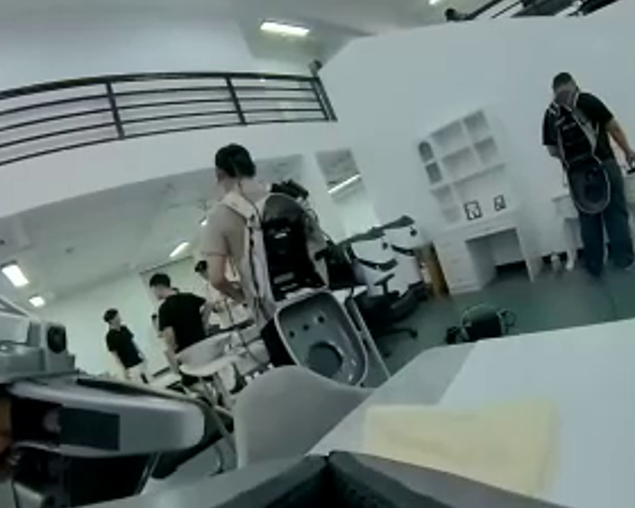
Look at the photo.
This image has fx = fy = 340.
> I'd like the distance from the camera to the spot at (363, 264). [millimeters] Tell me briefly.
Along the camera's viewing axis, the spot at (363, 264) is 3783 mm out.
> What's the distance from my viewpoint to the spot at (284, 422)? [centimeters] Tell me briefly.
The z-distance from the camera to the spot at (284, 422) is 92.5 cm.
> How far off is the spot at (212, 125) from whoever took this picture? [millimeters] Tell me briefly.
The distance between the lens and the spot at (212, 125) is 3984 mm.
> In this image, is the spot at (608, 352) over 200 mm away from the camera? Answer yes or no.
Yes
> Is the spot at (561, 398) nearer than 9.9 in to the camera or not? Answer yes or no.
No
